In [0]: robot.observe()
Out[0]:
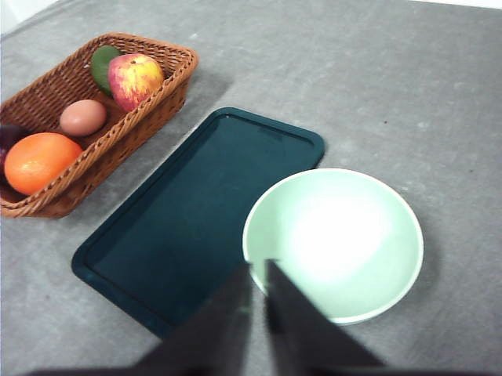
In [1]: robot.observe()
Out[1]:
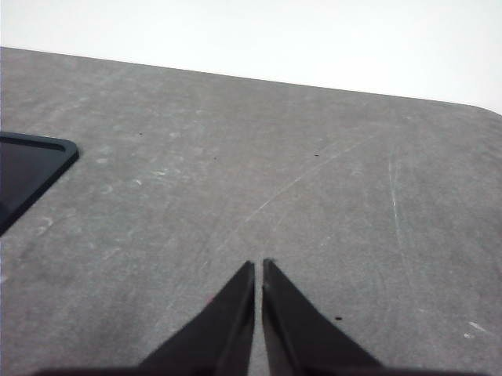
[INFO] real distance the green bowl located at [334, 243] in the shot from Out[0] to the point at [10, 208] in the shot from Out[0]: 0.305 m
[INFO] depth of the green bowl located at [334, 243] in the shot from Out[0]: 0.338 m
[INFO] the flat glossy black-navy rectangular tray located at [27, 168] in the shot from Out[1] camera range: 0.353 m
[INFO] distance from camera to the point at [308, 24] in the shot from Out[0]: 0.585 m
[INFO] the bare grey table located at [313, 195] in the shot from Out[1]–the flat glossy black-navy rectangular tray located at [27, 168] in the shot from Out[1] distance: 0.289 m
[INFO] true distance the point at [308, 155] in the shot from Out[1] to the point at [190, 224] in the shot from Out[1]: 0.200 m
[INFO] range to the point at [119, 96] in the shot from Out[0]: 0.443 m
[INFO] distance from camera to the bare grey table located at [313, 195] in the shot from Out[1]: 0.377 m
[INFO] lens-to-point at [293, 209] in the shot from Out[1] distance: 0.354 m
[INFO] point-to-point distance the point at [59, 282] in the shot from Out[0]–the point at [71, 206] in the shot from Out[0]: 0.085 m
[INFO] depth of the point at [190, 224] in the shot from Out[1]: 0.317 m
